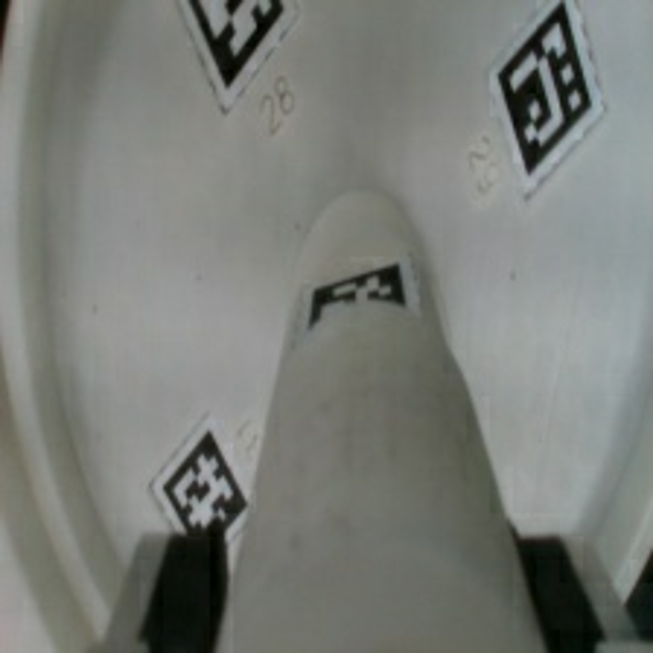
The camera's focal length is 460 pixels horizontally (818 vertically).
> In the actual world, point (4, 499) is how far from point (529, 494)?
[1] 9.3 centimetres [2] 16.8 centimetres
2
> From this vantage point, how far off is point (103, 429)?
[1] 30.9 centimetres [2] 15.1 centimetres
2
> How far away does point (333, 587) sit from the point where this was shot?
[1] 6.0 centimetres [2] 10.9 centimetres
1
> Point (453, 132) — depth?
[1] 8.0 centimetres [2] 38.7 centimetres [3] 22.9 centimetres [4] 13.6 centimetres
4
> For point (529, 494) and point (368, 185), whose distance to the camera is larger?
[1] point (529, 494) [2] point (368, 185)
1
